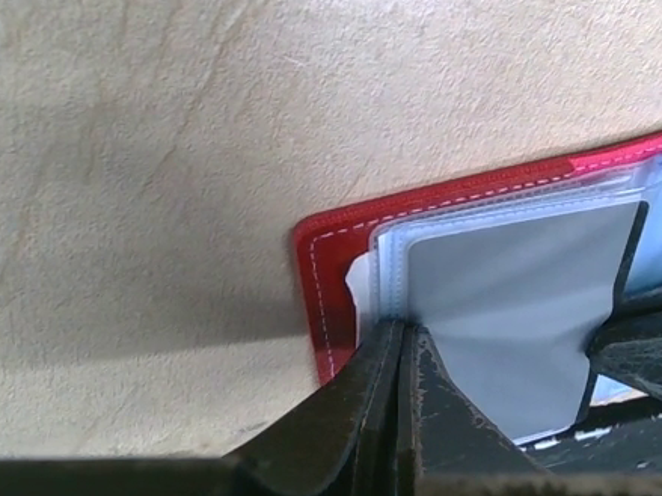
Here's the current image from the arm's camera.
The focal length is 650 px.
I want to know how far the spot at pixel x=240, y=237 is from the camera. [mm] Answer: Close to 121 mm.
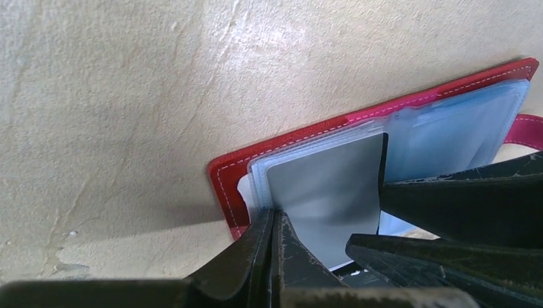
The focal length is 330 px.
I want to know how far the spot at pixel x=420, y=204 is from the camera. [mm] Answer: Close to 152 mm.
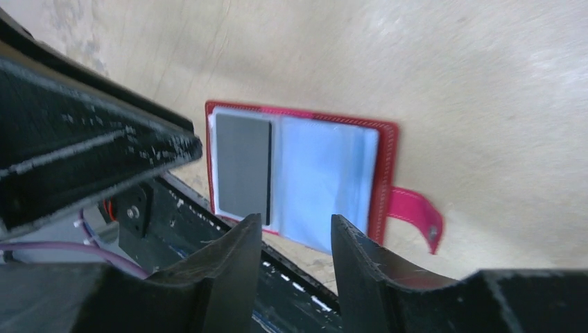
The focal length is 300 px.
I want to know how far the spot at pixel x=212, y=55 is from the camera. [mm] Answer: Close to 237 mm.
